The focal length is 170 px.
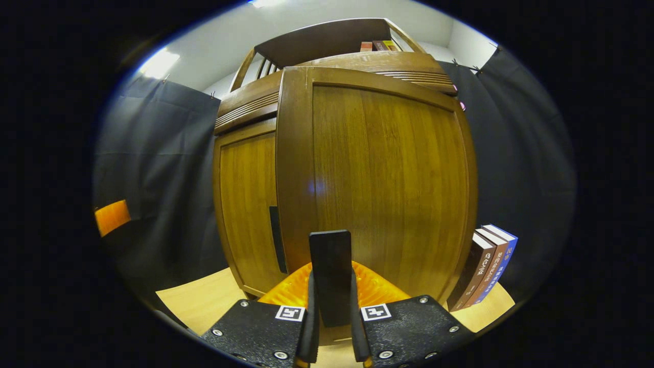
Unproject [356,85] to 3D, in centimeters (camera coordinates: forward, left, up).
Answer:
(14.7, -3.1, 13.0)

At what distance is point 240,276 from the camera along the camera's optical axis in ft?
1.141

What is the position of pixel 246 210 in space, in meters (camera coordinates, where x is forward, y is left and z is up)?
(0.303, 0.168, -0.053)

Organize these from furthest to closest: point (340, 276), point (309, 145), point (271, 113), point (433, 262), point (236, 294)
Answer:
point (236, 294)
point (271, 113)
point (433, 262)
point (309, 145)
point (340, 276)

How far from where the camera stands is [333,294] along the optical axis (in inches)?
3.62

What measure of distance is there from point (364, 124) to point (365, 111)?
0.061ft

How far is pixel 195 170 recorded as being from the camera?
77.2 centimetres

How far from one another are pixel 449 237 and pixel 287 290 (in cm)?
23.0

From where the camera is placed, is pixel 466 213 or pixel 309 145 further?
pixel 466 213

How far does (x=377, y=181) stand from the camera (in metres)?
0.160

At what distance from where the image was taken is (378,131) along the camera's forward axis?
15.9 centimetres

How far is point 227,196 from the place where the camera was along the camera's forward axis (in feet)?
1.050

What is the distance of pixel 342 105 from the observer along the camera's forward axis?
15.1cm

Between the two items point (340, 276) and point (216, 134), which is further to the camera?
point (216, 134)

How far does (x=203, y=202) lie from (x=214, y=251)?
39.0 cm

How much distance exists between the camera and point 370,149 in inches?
6.24

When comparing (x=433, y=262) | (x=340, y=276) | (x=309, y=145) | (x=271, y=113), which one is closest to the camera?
(x=340, y=276)

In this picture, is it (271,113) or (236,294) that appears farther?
(236,294)

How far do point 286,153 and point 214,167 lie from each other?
31.0 centimetres

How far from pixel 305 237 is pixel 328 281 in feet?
0.184

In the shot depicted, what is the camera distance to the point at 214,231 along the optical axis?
86.3 centimetres

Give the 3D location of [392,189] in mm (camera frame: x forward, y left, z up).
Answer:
(163, -67, -2)

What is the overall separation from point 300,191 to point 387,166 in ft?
0.306
